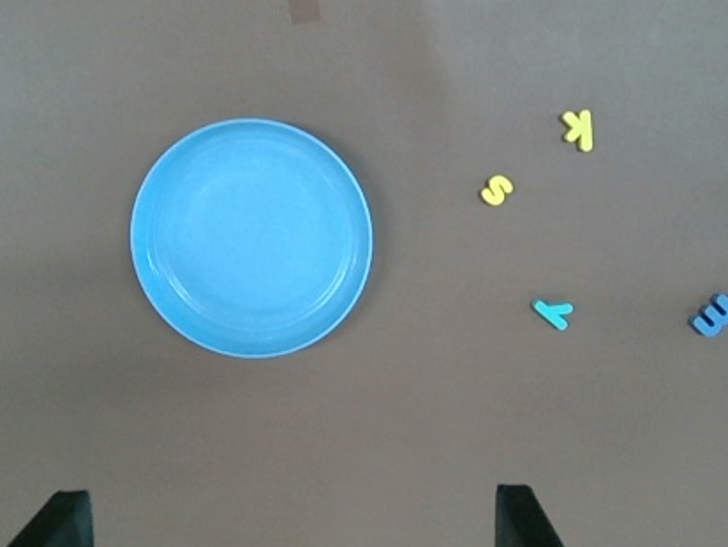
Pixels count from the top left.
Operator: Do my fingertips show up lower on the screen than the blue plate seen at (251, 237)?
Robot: Yes.
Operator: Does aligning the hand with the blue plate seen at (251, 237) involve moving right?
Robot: No.
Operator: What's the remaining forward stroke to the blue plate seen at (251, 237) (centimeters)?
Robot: Roughly 41.6 centimeters.
